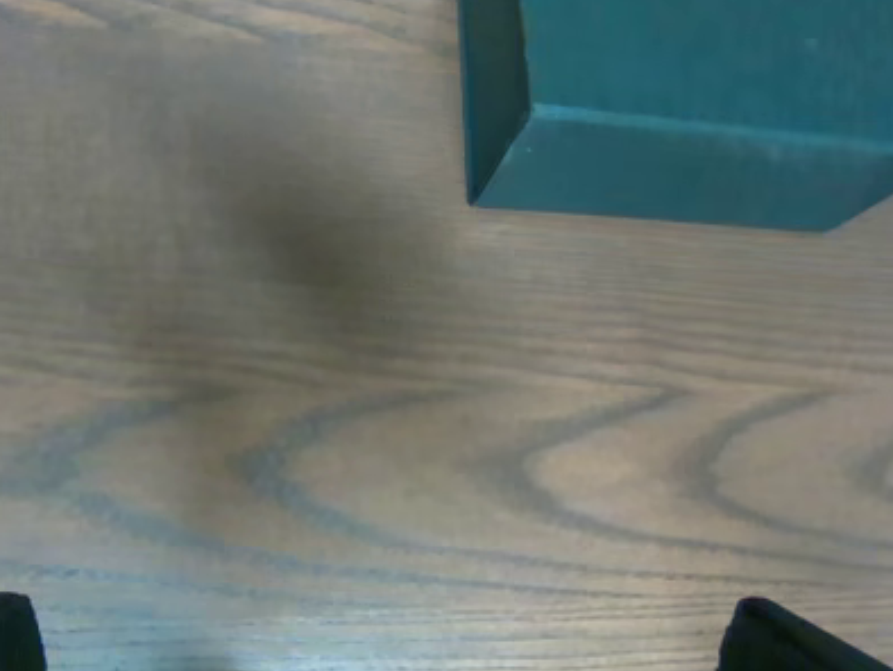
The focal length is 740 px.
### Using the camera on the wrist, should the hand be nudged up or down to point right at the box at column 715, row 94?
Up.

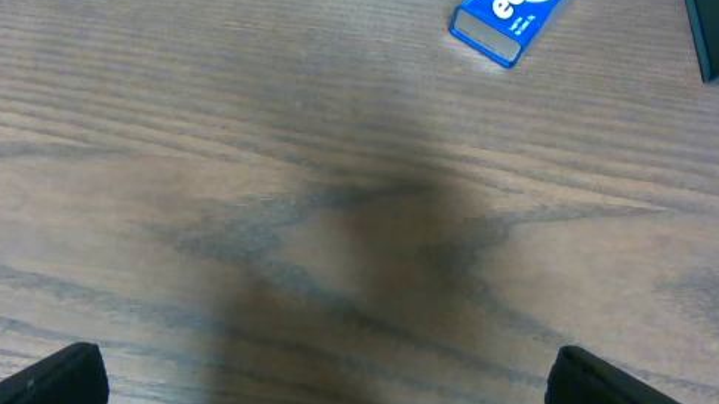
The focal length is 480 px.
### Using the camera on the wrist, should the hand be nudged up or down to point right at the blue Eclipse gum pack?
Up.

